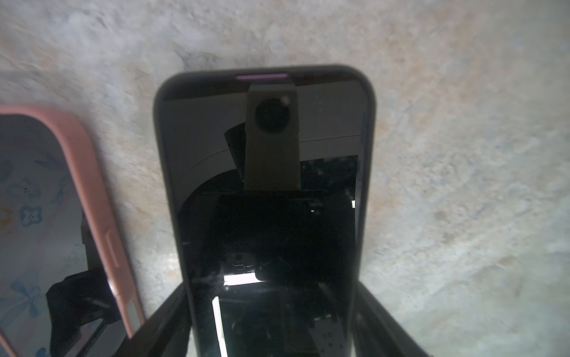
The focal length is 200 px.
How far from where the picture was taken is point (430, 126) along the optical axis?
0.256 ft

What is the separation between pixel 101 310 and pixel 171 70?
11.0 centimetres

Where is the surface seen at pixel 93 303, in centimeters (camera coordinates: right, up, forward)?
(-8.5, -5.6, 9.6)

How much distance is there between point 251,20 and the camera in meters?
0.067

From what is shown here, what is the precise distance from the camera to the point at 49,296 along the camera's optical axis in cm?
9.5

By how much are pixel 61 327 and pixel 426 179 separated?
18.9 cm

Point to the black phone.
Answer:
[268,191]

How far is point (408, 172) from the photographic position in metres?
0.084

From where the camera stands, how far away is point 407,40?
69mm

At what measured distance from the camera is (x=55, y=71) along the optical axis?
73 mm

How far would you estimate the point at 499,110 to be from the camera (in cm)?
7.6

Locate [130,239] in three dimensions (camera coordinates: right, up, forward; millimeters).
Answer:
(-67, -27, 96)

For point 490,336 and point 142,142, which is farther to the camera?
point 490,336

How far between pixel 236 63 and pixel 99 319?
13.1 centimetres

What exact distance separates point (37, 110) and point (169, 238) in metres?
0.064

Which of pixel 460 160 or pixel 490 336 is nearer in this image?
pixel 460 160

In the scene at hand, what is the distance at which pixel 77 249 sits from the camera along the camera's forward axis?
0.085m

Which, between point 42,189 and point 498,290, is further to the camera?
point 498,290

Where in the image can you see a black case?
(163, 148)
